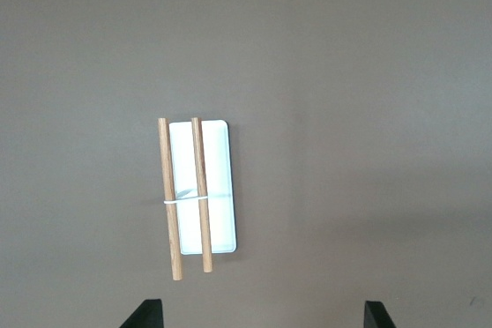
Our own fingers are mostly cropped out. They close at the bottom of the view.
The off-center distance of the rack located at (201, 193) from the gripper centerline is 4.7 inches to the left.
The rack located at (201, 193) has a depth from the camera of 20.8 inches.
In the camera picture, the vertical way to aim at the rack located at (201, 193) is up.
